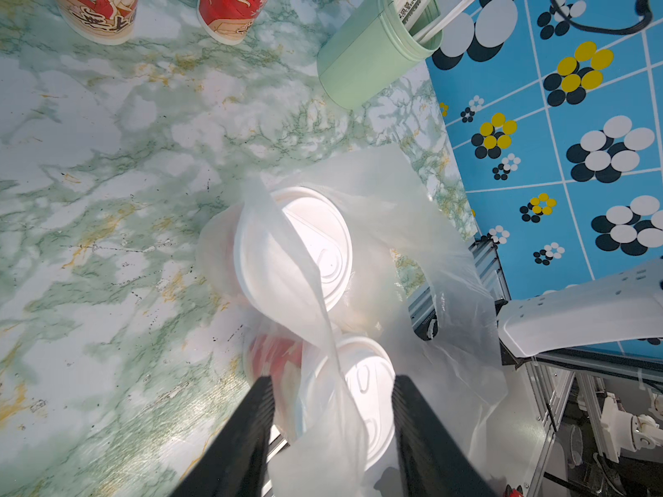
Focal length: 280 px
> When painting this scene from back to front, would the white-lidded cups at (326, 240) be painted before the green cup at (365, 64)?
no
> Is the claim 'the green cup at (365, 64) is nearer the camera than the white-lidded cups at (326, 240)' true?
no
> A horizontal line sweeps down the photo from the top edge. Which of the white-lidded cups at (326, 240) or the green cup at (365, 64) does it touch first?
the green cup
